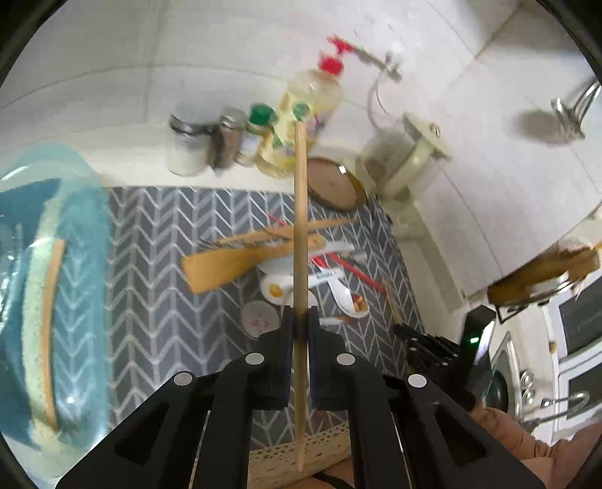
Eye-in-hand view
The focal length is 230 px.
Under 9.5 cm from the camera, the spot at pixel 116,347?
No.
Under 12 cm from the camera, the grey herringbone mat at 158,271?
No.
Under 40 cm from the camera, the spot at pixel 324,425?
Yes.
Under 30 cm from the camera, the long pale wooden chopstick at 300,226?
Yes.
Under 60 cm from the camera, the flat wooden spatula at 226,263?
Yes.
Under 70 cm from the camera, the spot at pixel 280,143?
Yes.
